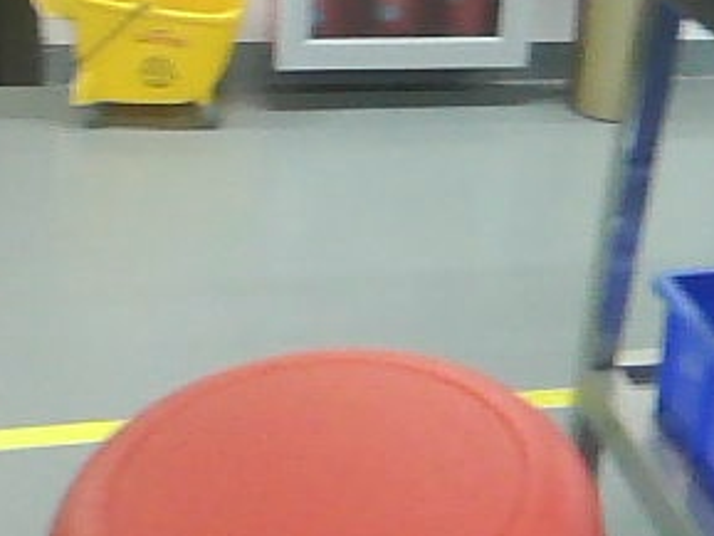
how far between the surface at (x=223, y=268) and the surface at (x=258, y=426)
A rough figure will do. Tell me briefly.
~2.4 m

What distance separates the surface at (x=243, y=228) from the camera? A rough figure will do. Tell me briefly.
2.7 m.

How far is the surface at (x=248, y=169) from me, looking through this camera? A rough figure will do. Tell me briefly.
Somewhere near 3.0 m.

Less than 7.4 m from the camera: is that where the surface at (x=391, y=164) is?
Yes

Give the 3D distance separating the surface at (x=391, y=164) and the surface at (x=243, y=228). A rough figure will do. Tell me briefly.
Just about 0.5 m.

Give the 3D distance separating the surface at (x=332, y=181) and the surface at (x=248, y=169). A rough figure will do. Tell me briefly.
Approximately 0.2 m.

